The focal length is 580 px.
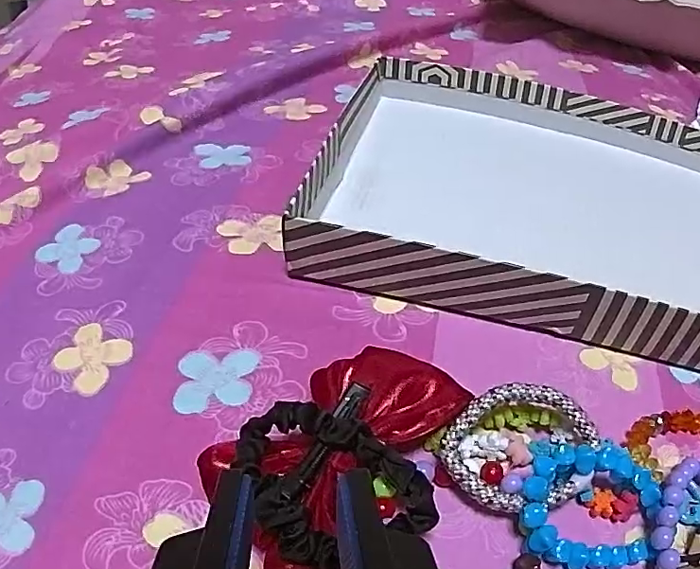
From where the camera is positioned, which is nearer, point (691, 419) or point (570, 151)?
point (691, 419)

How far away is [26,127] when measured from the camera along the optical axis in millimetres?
424

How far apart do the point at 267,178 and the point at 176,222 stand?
68 millimetres

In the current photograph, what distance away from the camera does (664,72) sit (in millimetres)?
586

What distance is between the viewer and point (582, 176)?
0.382m

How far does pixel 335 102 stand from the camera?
448mm

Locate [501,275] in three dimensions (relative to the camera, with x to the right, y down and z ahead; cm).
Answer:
(6.9, -0.5, 25.7)

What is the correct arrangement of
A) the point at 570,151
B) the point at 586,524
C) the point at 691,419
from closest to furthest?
the point at 586,524 < the point at 691,419 < the point at 570,151

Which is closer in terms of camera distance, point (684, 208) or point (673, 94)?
point (684, 208)

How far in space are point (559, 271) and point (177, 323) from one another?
8.04 inches

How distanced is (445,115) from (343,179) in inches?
4.88

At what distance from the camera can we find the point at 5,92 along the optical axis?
48.4cm

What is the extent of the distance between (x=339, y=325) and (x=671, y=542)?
0.577ft

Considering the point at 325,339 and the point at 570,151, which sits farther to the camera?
the point at 570,151

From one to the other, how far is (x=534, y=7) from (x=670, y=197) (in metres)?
0.329

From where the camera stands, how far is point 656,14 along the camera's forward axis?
528 millimetres

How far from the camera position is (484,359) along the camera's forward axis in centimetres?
26.3

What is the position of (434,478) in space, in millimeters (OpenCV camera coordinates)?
(34, 74, 215)

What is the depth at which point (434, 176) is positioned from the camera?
0.368 meters

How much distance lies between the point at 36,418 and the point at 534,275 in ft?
0.756

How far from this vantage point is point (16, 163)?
354 mm

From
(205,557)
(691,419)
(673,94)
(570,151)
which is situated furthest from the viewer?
(673,94)

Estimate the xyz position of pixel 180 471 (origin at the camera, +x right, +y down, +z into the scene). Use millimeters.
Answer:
(-66, 73, 213)
